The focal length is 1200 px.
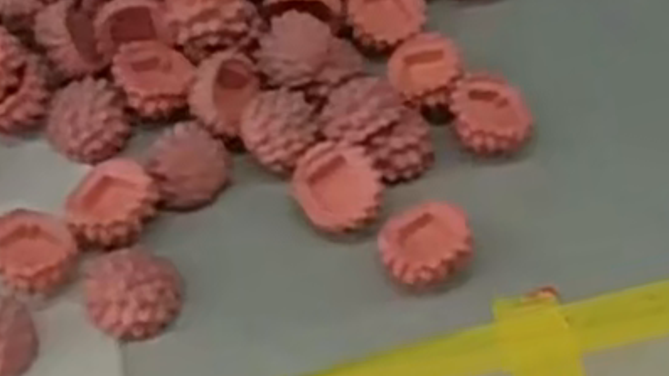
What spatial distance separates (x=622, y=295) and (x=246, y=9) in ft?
0.36

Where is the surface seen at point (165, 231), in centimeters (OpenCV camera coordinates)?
(-3.9, 1.0, 27.5)

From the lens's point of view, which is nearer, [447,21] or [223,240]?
[223,240]

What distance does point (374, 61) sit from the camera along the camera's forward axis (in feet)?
0.97

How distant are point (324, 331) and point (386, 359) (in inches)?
0.61

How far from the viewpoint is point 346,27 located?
0.30 meters

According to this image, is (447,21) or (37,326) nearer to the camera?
(37,326)

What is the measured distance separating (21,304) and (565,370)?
0.12 m

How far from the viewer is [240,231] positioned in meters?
0.28

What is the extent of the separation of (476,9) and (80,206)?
4.61 inches

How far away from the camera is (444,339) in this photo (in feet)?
0.85

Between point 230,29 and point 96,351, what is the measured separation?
0.267ft

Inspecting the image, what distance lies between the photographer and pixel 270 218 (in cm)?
27.9

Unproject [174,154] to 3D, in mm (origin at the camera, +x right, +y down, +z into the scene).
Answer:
(-37, -8, 274)

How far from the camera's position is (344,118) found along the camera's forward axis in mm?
277

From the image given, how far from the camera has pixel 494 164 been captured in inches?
11.23

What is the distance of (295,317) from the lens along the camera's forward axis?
266mm

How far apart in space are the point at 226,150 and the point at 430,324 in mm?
63

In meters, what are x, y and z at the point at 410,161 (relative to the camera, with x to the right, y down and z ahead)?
(0.018, -0.006, 0.279)

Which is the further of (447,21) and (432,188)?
(447,21)

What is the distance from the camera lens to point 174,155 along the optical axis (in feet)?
0.90
